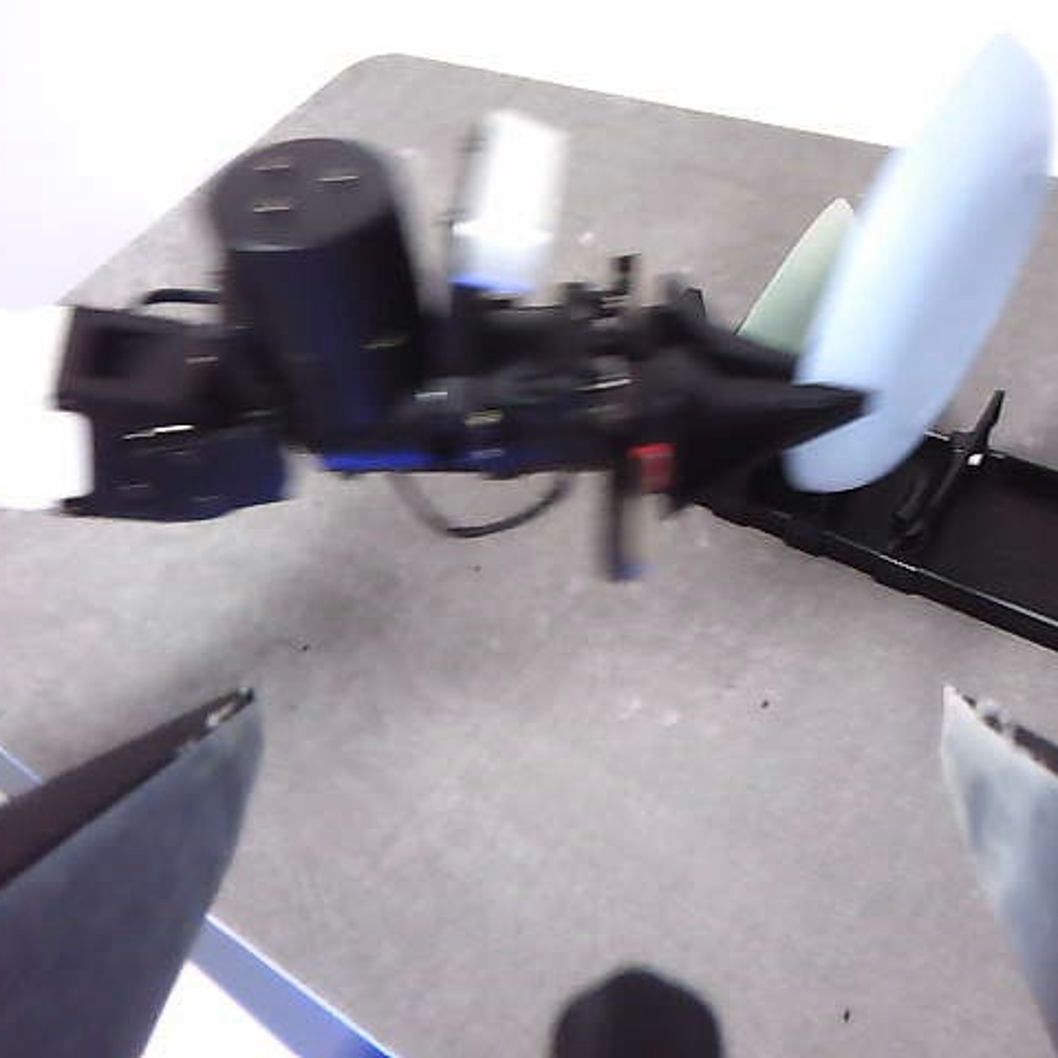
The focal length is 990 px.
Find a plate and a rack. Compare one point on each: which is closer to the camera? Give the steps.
Plate: pixel (926, 276), depth ~ 36.8 cm
Rack: pixel (1048, 552), depth ~ 59.3 cm
Depths: 36.8 < 59.3
Closer to the camera: plate
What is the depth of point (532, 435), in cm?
36.5
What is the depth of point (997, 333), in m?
0.70
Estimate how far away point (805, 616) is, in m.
0.60
